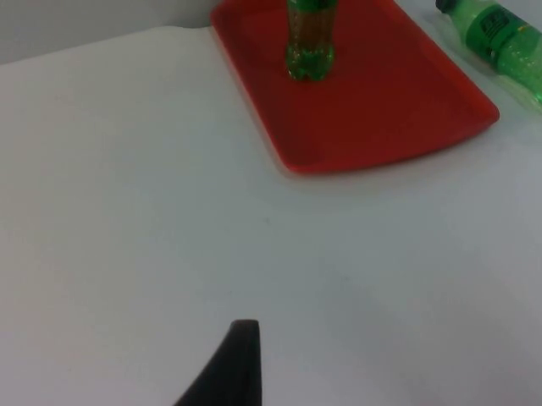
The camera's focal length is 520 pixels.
**How much more distant than point (135,233) is the standing bottle at (309,42)?**
4.3 inches

**Work out how far the tray at (381,118) is from the camera's viewpoint.**
23.5 inches

**Estimate how far from the lens point (429,207) is.**
20.3 inches

**is point (185,153) closer than 30 inches to the camera
(Y/N)**
Y

**What's nearer the camera in this picture, point (434,135) or point (154,295)?**
point (154,295)

**How far is it from point (104,277) over to the tray at (381,118)?**
13.6 inches

